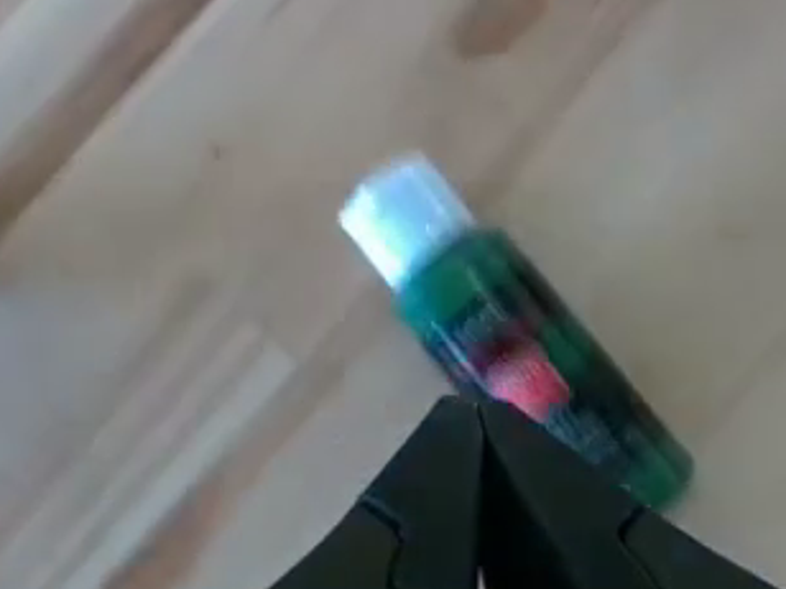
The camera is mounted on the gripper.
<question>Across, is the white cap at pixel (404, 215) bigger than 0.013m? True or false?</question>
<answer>true</answer>
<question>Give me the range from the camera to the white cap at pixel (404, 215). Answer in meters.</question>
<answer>0.195m</answer>
